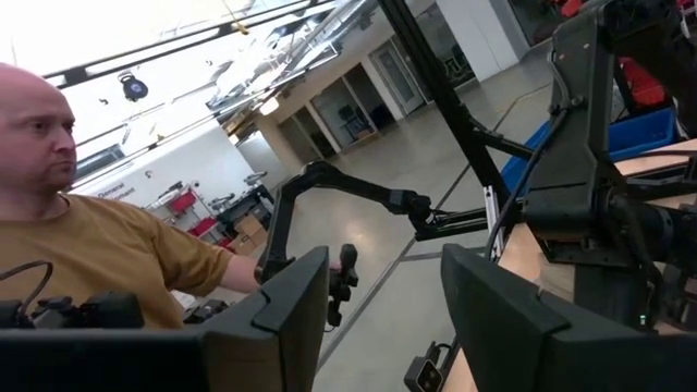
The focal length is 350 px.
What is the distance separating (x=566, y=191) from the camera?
30.5 cm

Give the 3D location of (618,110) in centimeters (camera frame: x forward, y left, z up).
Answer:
(244.4, -187.8, 61.6)

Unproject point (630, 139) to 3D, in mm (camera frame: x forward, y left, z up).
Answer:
(2245, -1803, 376)

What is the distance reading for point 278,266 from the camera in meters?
0.722

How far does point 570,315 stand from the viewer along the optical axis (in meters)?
0.063

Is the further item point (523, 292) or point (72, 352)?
point (523, 292)

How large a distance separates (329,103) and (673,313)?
5.801 meters

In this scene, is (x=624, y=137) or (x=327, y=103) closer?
(x=624, y=137)

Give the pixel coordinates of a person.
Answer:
(76,250)

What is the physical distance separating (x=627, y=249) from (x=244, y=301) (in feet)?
1.130

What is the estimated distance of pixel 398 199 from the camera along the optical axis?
0.945 m

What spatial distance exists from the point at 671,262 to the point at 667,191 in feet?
1.104

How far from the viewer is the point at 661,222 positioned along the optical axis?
0.330 meters

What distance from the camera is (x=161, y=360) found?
0.115 feet

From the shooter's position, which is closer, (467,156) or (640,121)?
(467,156)

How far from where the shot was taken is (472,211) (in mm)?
944

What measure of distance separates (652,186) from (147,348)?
2.576ft

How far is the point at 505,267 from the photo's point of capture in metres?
0.693
